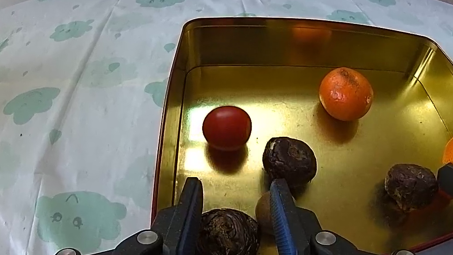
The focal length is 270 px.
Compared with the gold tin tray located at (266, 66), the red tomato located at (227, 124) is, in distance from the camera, closer.
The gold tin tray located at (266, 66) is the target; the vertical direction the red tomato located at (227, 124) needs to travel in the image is up.
